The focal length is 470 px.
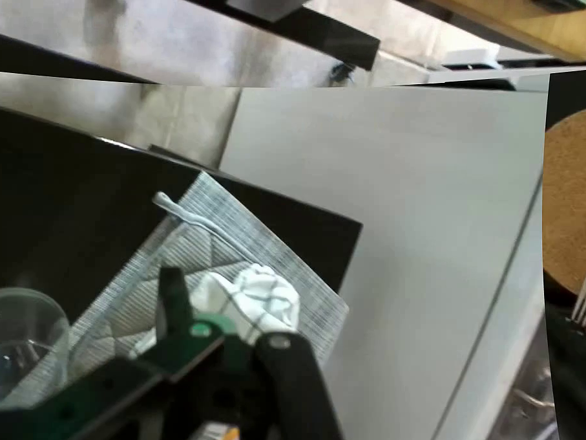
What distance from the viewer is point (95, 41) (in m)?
0.988

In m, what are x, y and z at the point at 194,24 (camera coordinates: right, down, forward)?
(-0.215, -0.423, 1.028)

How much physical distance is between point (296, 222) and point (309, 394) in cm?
38.1

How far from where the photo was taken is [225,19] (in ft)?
3.408

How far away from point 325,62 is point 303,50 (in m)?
0.061

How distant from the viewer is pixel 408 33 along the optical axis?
118.2 centimetres

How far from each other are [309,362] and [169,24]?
3.476ft

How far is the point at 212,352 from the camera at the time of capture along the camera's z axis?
0.341 ft

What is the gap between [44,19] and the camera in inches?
37.48

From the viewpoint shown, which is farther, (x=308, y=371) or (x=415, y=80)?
(x=415, y=80)

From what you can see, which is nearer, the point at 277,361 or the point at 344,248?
the point at 277,361

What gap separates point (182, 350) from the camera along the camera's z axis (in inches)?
4.21

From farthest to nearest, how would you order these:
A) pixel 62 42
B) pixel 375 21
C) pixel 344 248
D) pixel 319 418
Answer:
pixel 375 21, pixel 62 42, pixel 344 248, pixel 319 418

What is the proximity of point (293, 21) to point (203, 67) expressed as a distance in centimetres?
22.2

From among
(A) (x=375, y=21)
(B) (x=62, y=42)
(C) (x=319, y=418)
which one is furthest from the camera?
(A) (x=375, y=21)

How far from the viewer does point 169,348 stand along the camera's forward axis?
0.109 meters

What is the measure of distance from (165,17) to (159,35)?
0.132 feet

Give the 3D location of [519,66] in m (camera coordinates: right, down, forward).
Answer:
(0.467, -0.315, 0.988)

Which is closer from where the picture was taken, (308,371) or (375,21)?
(308,371)

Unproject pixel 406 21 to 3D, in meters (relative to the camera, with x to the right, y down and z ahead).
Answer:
(0.279, -0.488, 1.171)

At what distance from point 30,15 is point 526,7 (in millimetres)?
909

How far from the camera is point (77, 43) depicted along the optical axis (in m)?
0.981

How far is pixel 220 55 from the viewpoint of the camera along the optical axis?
3.474 ft
